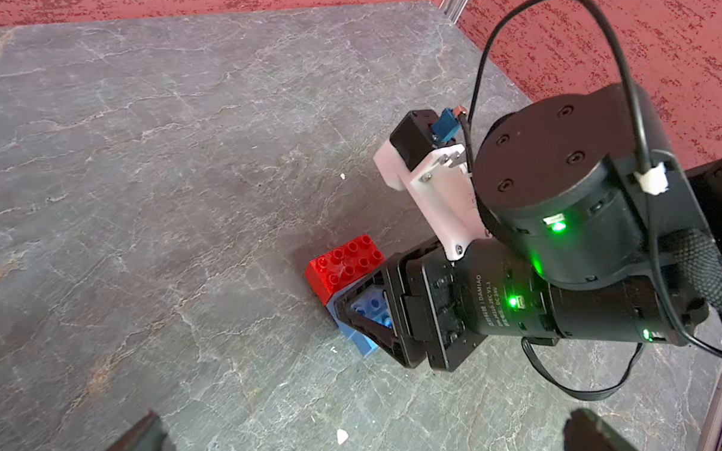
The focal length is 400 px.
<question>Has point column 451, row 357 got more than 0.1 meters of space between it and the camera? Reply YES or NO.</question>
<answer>YES.</answer>
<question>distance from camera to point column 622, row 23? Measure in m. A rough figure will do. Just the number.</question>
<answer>0.62</answer>
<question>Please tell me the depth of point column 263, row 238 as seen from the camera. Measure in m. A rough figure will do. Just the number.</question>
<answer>0.37</answer>
